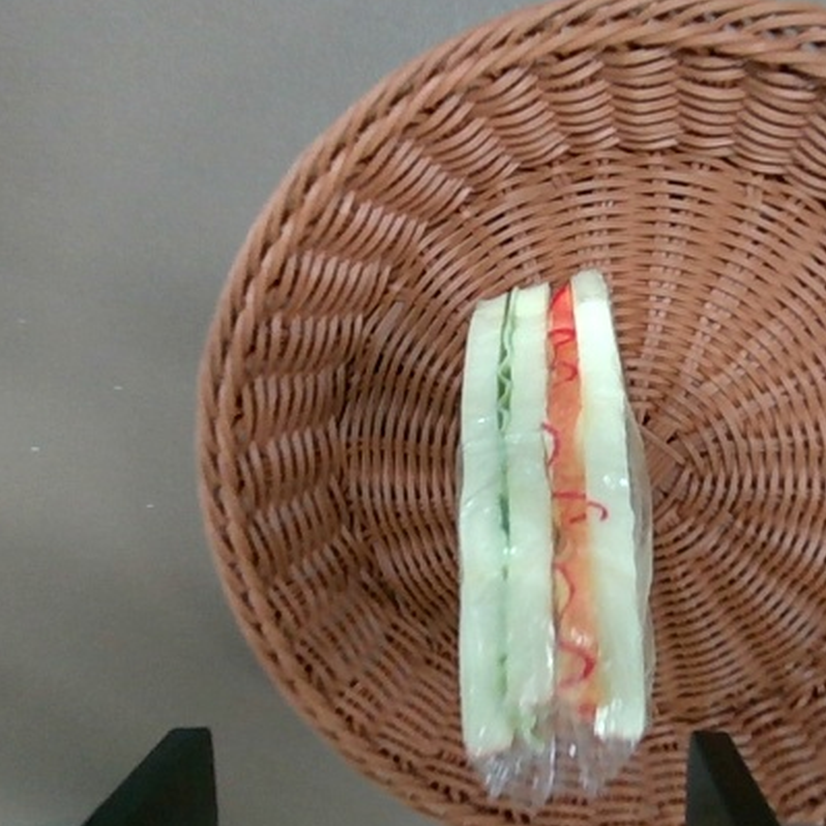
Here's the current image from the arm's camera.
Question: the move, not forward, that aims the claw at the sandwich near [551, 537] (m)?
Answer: Right by 0.021 m / up by 0.031 m.

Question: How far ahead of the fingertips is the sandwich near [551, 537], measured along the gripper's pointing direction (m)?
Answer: Roughly 0.049 m.

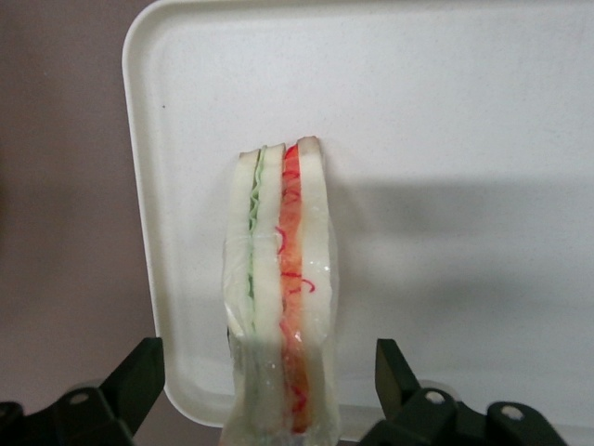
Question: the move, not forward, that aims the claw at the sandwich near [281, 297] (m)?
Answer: Right by 0.005 m / up by 0.024 m.

